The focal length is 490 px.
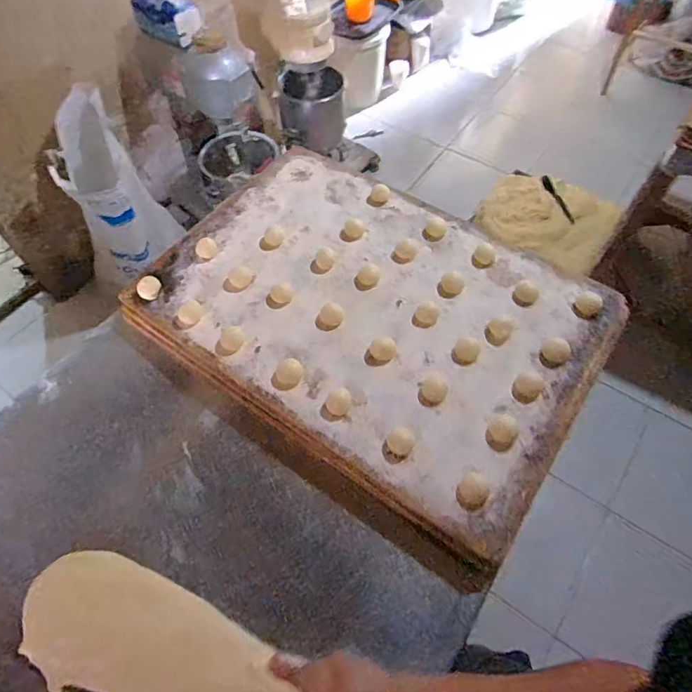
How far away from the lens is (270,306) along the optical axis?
697mm

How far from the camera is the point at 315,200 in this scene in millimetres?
804

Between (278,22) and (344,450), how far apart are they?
1.619 metres

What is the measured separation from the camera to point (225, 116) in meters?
1.597

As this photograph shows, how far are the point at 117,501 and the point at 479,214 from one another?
179.2 centimetres

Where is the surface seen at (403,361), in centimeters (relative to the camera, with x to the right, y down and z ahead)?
(7.6, 2.0, 64.2)

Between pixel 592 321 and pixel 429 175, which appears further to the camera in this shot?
pixel 429 175

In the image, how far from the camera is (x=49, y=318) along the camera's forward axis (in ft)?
5.885

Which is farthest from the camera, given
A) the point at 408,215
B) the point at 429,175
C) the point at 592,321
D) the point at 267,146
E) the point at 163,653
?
the point at 429,175

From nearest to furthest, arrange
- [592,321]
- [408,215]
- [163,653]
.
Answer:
[163,653] → [592,321] → [408,215]

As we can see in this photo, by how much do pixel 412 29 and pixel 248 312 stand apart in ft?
7.834

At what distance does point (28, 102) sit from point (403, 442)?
5.356 ft

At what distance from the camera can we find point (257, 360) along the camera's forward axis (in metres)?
0.648

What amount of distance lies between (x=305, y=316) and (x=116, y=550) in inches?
14.49

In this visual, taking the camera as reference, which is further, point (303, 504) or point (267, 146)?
point (267, 146)

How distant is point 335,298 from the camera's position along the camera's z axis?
701 millimetres

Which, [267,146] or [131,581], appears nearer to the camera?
[131,581]

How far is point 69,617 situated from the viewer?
1.724ft

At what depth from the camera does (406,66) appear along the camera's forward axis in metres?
2.457

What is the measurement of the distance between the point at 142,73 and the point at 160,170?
1.140 feet

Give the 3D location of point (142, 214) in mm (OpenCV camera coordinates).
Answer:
(-645, -417, 1530)

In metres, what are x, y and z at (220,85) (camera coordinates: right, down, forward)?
(-0.392, -0.811, 1.494)

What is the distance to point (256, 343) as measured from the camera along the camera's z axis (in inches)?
26.14
